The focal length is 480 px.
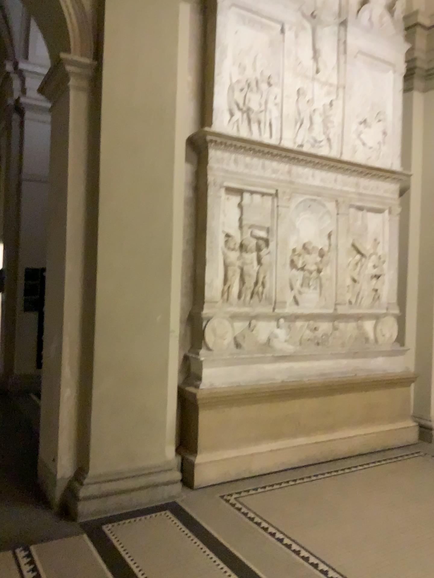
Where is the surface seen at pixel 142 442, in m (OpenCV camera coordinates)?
(-0.55, 1.19, 3.60)

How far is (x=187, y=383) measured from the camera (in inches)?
159

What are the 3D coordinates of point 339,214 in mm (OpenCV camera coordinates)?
(1259, -699, 4945)

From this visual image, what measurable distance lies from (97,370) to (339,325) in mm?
2545

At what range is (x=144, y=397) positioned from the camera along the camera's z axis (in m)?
3.61

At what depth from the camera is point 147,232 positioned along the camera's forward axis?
362cm

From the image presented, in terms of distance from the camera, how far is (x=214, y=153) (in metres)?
4.12

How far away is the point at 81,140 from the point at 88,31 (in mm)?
762

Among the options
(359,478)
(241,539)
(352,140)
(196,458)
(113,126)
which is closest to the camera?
(241,539)

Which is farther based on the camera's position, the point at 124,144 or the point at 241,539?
the point at 124,144

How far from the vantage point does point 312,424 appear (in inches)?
179

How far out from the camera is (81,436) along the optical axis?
349cm

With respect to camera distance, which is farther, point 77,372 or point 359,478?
point 359,478

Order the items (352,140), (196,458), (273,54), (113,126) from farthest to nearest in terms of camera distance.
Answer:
(352,140)
(273,54)
(196,458)
(113,126)

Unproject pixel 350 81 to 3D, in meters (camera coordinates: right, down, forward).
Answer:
(1.39, -2.08, 4.99)

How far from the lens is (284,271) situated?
4578 millimetres

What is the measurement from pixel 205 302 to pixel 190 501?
1557 mm

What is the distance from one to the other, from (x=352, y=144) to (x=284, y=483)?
11.0 ft

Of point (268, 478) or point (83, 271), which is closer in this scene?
point (83, 271)

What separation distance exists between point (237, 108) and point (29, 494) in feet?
11.7

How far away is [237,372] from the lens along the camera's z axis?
4141mm

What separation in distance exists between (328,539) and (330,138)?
140 inches

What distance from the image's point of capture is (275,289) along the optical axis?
4512 mm
